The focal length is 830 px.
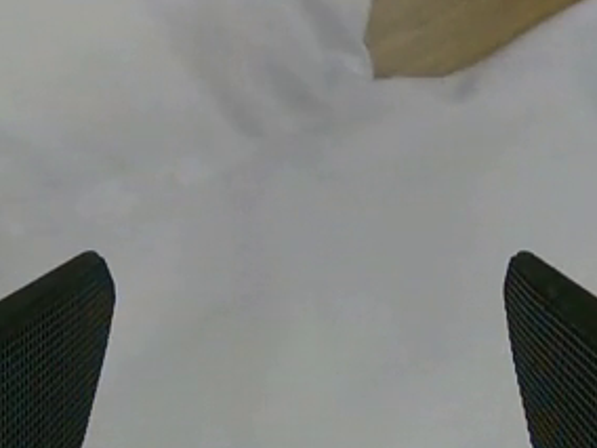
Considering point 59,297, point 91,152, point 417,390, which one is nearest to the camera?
point 59,297

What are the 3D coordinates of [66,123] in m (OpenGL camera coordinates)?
(-0.075, 0.033, -0.267)

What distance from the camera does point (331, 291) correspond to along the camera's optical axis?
0.286m

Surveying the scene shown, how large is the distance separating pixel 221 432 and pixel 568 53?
184 mm

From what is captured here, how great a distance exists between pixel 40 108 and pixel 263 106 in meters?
0.072

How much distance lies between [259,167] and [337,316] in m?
0.058

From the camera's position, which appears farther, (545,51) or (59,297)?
(545,51)

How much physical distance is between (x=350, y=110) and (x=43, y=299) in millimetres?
179

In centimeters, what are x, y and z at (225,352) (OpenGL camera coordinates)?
(-2.4, -4.3, -28.1)

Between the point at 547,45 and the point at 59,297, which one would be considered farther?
the point at 547,45

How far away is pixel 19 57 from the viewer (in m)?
0.264

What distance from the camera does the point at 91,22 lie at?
0.267m

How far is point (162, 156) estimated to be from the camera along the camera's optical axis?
0.274 meters

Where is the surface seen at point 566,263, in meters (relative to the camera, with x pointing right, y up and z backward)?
(0.100, -0.015, -0.303)

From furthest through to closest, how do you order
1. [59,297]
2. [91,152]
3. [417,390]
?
[417,390] > [91,152] > [59,297]

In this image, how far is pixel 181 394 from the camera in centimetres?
27.9

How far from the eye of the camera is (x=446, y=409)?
11.70 inches

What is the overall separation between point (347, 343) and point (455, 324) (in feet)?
0.131

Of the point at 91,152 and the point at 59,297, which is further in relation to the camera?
the point at 91,152

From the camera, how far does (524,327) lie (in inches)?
5.31

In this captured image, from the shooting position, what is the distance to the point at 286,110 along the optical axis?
11.05 inches

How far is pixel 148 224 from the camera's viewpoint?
274 mm

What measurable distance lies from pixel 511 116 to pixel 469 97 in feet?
0.058
